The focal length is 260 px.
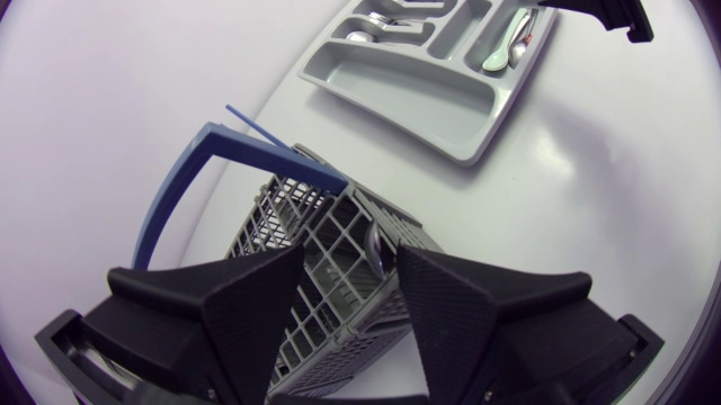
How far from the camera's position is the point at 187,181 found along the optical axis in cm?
10.5

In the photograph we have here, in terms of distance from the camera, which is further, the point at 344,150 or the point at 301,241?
the point at 344,150

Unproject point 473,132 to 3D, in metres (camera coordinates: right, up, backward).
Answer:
(0.127, 0.053, -0.237)

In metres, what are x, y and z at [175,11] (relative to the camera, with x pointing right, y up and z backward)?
(-0.414, 0.407, -0.393)

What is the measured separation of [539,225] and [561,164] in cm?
5.9

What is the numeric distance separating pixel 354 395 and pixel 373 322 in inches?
6.49

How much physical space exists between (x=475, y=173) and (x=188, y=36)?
654 mm

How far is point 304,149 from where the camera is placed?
0.673 feet

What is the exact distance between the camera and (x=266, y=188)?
219 mm

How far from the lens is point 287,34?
0.581 m

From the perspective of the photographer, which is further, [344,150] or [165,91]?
[165,91]

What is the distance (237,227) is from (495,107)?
498 mm

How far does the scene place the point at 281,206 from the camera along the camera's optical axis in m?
0.193

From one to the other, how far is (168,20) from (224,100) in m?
0.274

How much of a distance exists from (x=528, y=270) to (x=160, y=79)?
75.1 centimetres

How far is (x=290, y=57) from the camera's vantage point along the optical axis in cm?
61.9

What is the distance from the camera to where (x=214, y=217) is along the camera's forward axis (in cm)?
60.5

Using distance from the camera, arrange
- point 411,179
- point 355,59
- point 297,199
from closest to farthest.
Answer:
1. point 297,199
2. point 411,179
3. point 355,59

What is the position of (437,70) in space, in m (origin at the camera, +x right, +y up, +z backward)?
(0.098, 0.126, -0.253)

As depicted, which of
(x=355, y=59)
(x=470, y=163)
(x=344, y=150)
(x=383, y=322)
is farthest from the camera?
(x=355, y=59)

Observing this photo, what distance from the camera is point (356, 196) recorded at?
0.149 meters

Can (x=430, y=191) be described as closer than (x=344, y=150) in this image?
Yes

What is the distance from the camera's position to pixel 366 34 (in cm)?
40.9
